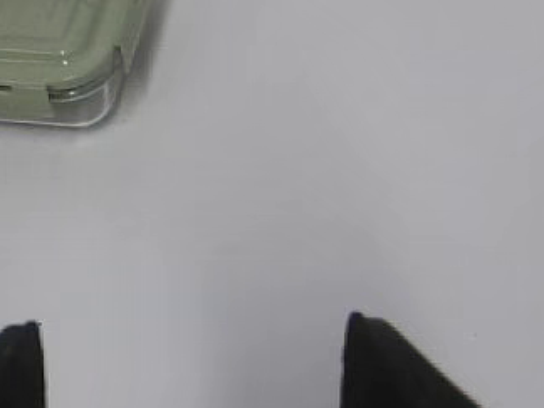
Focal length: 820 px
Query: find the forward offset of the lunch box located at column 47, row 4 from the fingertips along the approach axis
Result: approximately 32.7 cm
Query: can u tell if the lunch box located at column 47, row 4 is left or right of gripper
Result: left
